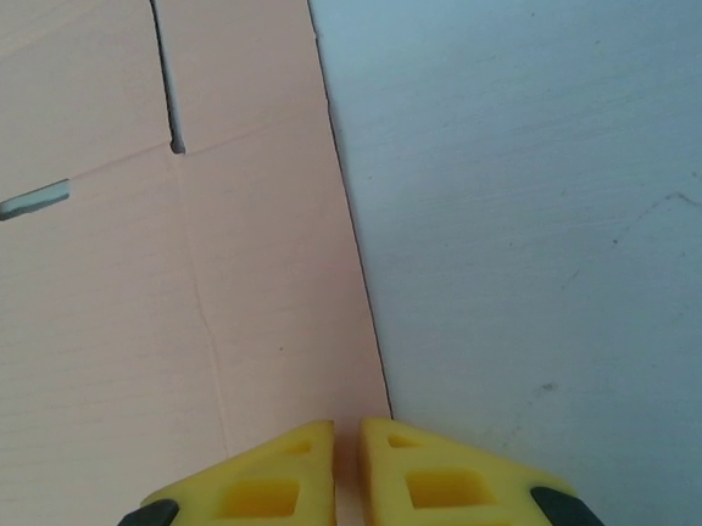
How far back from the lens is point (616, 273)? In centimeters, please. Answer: 7.3 centimeters from the camera.
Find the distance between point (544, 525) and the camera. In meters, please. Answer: Roughly 0.057 meters.
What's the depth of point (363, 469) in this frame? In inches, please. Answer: Somewhere near 3.2 inches.
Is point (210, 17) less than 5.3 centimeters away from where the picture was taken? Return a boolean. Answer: false
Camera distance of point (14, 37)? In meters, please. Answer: 0.119 meters, roughly.
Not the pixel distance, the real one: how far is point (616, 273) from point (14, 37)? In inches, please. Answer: ~5.8 inches
